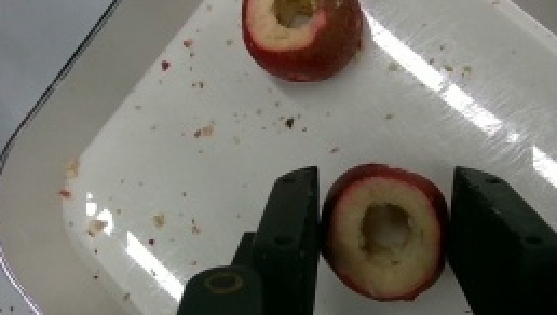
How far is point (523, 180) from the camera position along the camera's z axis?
104 millimetres

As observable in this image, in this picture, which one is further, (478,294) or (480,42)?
(480,42)

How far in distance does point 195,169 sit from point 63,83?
0.041m

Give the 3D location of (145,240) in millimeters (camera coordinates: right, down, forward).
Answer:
(-38, 24, 142)

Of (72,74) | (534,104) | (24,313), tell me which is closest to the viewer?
(534,104)

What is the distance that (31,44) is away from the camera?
16.7 cm

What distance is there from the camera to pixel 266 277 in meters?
0.070

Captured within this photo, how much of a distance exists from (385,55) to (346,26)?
15 mm

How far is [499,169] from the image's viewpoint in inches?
4.20

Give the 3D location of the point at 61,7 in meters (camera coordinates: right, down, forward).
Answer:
(-0.069, -0.048, 0.164)

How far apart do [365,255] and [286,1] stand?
6.4 centimetres

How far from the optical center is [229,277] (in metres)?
0.068

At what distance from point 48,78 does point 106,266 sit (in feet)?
0.212

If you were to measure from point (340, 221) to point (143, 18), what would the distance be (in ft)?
0.282

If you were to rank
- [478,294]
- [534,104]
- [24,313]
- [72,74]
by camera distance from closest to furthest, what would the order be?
[478,294] → [534,104] → [72,74] → [24,313]

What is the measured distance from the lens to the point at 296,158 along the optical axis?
0.126 metres

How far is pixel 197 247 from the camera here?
136mm

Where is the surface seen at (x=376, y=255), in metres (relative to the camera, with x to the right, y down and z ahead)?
(0.018, 0.018, 0.084)

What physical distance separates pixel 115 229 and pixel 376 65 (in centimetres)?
9.0

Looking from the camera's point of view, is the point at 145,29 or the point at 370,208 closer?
the point at 370,208

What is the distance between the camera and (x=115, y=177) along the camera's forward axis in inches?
5.81

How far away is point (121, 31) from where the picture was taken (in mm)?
135

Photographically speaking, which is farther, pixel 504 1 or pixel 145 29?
pixel 145 29
